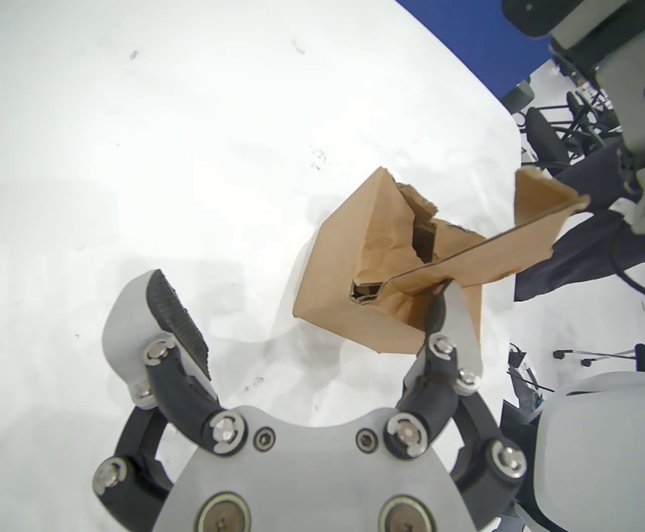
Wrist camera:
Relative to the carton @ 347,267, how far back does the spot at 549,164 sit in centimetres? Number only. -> 115.3
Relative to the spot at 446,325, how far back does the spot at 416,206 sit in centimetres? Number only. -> 4.7
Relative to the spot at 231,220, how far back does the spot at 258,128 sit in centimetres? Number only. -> 3.0
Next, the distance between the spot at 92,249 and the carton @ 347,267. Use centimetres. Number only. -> 14.6
